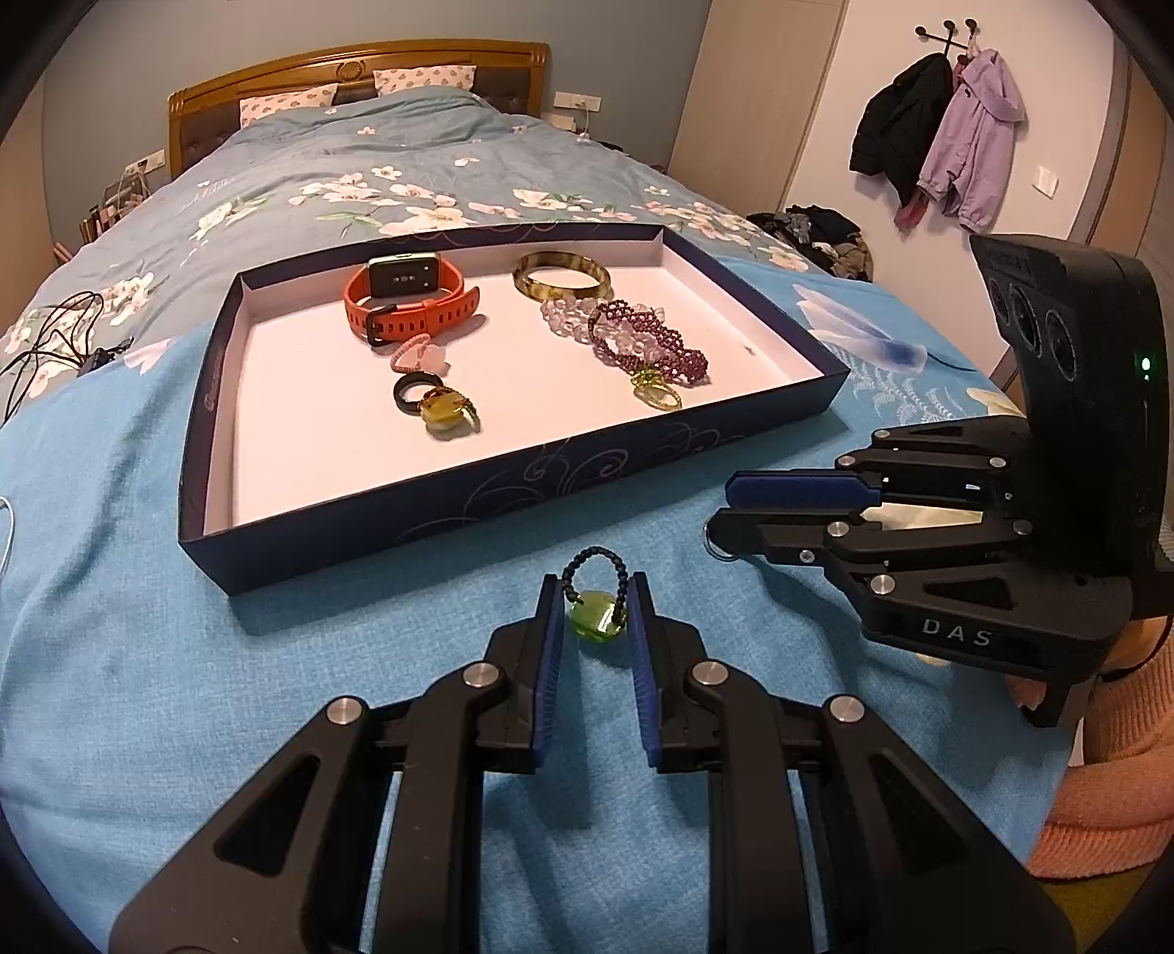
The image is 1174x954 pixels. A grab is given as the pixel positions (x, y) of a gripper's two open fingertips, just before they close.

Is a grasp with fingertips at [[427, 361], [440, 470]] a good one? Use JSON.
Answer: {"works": false, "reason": "blocked"}

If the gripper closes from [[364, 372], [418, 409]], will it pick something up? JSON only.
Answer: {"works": false, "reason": "finger_hits_object"}

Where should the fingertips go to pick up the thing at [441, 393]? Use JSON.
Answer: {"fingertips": [[393, 420], [500, 411]]}

